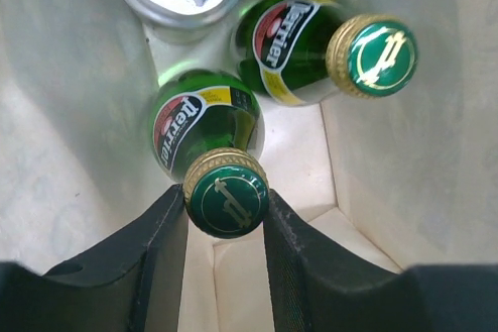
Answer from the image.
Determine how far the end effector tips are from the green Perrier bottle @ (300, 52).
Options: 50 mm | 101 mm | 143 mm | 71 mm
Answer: 71 mm
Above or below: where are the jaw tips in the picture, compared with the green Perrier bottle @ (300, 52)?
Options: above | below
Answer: below
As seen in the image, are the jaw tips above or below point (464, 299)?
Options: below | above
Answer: above
